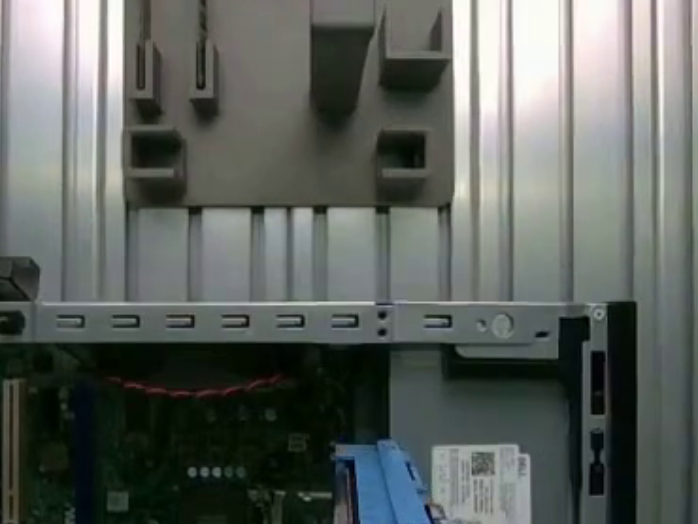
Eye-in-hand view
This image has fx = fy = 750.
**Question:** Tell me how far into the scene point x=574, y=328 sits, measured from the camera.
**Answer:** 0.309 meters

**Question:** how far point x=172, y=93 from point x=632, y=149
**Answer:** 0.297 meters

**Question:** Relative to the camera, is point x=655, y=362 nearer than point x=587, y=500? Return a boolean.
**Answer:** False

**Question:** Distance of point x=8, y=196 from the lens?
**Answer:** 0.475 meters

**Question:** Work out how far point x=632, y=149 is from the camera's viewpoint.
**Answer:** 0.493 meters

